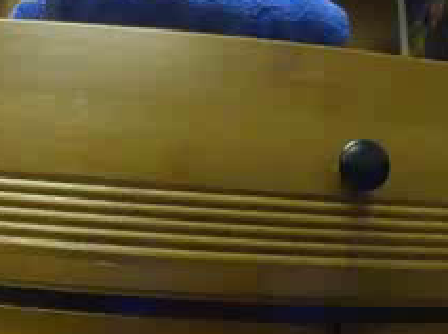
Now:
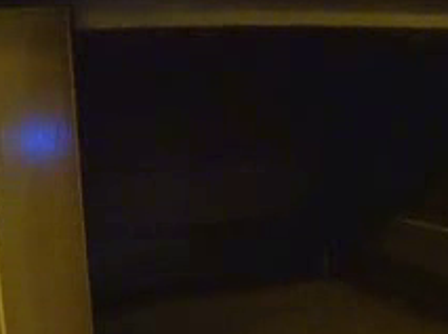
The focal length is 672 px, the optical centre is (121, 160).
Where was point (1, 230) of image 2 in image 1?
out of view
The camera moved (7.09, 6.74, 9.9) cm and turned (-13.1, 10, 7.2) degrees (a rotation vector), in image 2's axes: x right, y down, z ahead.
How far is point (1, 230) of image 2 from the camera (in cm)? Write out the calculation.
Same point in image 1: out of view, so can't triangulate
Estimated depth ≈ 23.3 cm
